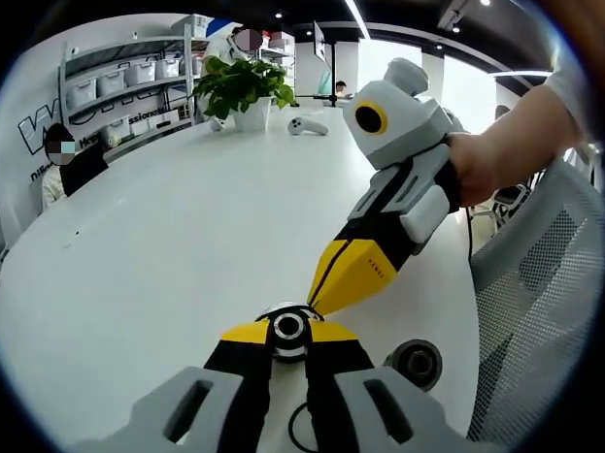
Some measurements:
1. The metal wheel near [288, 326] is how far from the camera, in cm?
12.4 cm
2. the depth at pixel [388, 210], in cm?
11.0 cm
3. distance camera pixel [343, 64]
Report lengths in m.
3.737 m
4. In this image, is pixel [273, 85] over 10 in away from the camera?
yes
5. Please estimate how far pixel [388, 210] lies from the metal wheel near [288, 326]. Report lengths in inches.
3.8 in
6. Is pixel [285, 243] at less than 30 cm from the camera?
yes
